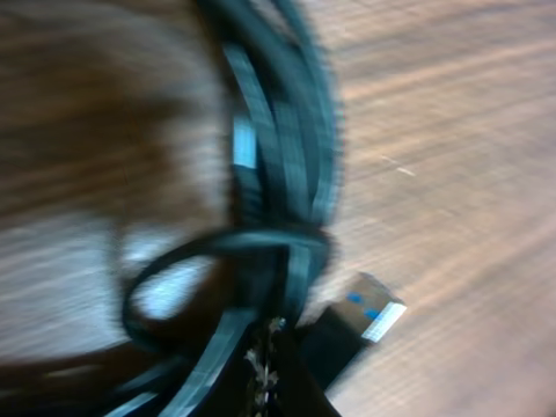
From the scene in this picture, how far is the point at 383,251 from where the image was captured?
13.8 centimetres

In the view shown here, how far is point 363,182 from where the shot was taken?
0.121 metres

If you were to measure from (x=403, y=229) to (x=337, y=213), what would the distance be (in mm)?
31

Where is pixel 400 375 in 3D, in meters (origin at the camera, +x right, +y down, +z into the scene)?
(0.058, 0.079, 0.177)

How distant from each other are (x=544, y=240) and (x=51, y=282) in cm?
19.9

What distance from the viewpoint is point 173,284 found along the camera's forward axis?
0.111 m

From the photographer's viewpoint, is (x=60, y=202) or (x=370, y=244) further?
(x=370, y=244)

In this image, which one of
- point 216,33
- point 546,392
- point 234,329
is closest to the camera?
point 216,33

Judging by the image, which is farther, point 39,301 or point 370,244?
point 370,244

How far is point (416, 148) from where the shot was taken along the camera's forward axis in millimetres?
124

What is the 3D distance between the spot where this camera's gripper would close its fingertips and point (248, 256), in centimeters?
2.6

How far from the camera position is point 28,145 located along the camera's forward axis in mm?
83

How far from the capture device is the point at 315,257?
0.104 metres

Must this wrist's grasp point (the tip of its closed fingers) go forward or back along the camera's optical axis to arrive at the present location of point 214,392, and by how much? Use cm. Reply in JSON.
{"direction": "back", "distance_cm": 3.5}

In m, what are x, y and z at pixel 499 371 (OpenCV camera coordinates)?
(0.126, 0.092, 0.213)

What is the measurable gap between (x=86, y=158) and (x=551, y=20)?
14.7 cm

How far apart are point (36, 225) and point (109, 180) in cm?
2.1

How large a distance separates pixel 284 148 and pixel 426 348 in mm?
131

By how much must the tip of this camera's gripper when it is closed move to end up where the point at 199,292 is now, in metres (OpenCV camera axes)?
(-0.022, -0.008, 0.021)

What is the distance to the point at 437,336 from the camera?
0.175 metres

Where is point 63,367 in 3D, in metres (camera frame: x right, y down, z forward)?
(-0.064, 0.047, 0.110)

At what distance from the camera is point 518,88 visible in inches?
5.09

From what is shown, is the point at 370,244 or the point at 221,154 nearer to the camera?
the point at 221,154

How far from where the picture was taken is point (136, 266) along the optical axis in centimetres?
10.5

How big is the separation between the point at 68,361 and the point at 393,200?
0.374 ft

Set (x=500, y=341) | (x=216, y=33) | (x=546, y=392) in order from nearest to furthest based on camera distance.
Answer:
(x=216, y=33)
(x=500, y=341)
(x=546, y=392)

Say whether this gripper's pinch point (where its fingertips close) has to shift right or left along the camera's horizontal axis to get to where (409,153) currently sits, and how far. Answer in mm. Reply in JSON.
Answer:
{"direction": "right", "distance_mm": 45}
